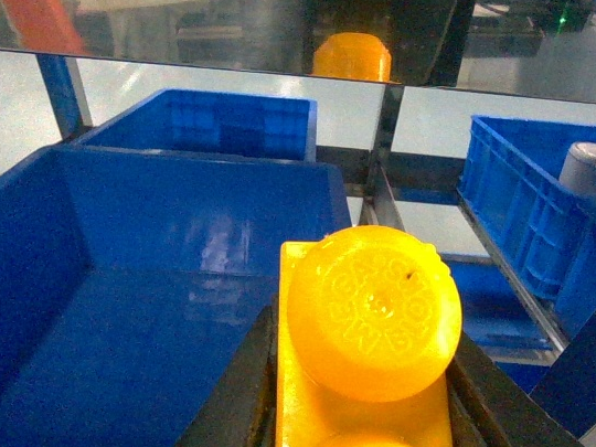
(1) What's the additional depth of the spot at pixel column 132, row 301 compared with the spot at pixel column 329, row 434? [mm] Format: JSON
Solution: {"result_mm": 492}
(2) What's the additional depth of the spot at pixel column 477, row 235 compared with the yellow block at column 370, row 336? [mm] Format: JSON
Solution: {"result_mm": 845}
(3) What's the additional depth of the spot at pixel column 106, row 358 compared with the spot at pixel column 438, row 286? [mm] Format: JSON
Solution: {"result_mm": 413}
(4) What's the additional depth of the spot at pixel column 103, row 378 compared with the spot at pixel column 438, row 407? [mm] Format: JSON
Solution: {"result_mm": 385}
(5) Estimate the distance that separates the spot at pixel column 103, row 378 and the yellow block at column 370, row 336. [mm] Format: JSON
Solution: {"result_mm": 471}
